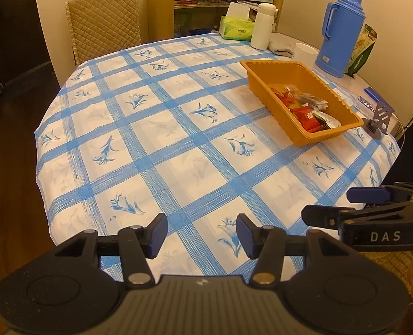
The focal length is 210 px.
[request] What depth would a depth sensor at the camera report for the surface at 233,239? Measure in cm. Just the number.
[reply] 28.9
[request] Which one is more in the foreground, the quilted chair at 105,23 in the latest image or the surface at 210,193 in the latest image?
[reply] surface at 210,193 in the latest image
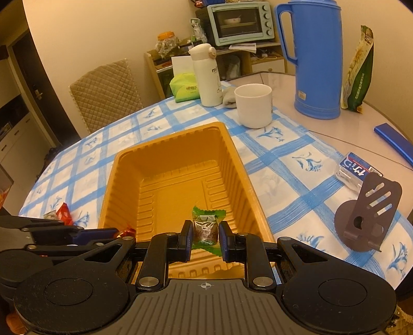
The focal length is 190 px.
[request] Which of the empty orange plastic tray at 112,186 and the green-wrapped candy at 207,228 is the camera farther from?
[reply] empty orange plastic tray
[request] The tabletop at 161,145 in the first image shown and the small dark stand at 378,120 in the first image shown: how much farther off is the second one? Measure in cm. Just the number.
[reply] 6.2
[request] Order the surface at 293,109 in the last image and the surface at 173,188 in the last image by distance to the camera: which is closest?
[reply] surface at 173,188 in the last image
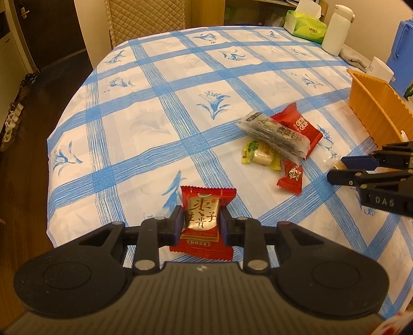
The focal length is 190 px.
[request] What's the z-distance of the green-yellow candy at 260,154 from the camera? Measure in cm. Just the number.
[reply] 20.4
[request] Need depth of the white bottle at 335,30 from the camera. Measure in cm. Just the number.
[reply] 38.0
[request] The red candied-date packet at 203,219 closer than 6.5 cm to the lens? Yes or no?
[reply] No
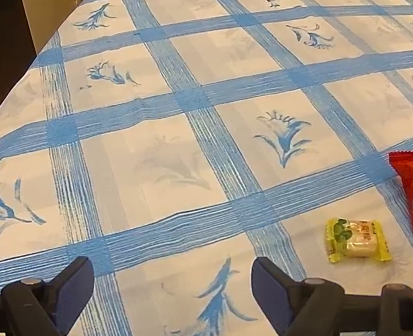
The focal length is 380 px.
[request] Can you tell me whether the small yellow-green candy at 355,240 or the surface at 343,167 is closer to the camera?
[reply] small yellow-green candy at 355,240
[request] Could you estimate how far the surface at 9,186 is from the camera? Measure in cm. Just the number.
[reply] 25.3
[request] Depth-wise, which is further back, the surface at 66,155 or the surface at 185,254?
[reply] surface at 66,155
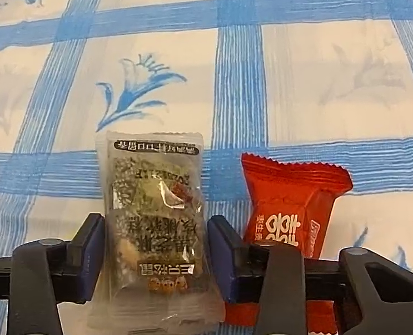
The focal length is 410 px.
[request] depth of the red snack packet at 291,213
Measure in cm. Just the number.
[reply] 14.8
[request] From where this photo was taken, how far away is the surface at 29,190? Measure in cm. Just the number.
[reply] 20.2
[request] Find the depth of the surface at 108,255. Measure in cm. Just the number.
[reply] 13.4
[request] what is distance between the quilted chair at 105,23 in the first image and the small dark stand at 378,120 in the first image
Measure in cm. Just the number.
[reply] 136.3
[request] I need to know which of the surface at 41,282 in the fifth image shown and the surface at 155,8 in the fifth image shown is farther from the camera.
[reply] surface at 155,8 in the fifth image shown
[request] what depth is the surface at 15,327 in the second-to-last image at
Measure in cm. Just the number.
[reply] 7.0
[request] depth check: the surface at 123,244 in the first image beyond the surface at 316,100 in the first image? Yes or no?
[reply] No
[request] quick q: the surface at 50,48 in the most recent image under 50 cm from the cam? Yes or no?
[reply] Yes
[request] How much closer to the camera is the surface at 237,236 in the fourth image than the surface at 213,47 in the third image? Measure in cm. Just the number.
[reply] 13.1
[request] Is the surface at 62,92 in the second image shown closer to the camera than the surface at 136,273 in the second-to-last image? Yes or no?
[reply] No
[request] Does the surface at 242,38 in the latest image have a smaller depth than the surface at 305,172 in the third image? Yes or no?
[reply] No
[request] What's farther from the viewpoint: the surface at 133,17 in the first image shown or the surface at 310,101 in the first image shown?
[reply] surface at 133,17 in the first image shown
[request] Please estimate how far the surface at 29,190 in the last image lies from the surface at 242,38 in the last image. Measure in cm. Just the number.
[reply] 15.0
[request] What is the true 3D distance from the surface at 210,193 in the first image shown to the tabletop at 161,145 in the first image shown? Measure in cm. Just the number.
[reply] 12.8
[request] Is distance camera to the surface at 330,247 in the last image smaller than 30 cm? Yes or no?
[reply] Yes
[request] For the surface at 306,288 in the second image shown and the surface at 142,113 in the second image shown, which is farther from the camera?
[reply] surface at 142,113 in the second image shown
